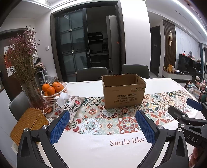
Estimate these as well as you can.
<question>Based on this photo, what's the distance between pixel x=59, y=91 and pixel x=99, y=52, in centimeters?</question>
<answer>I get 148.6cm.</answer>
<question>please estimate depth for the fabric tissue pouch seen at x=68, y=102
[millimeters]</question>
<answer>The depth is 424mm.</answer>
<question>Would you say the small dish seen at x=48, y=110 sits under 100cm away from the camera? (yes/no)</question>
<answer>Yes.</answer>
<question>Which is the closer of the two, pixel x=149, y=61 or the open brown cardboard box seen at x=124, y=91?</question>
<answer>The open brown cardboard box seen at x=124, y=91, I think.</answer>
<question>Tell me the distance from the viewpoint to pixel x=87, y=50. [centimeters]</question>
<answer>I'd say 149.9cm.</answer>
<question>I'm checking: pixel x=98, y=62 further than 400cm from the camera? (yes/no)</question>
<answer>No.</answer>
